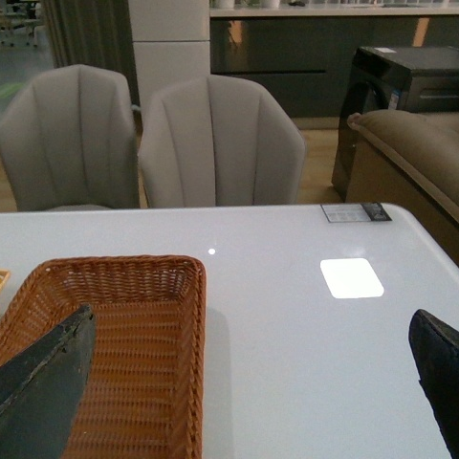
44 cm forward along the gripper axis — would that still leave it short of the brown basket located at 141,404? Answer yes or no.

no

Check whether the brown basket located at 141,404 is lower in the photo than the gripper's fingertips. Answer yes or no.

yes

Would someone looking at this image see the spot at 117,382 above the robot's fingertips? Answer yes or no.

no

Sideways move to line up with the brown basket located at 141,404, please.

9.9 cm left

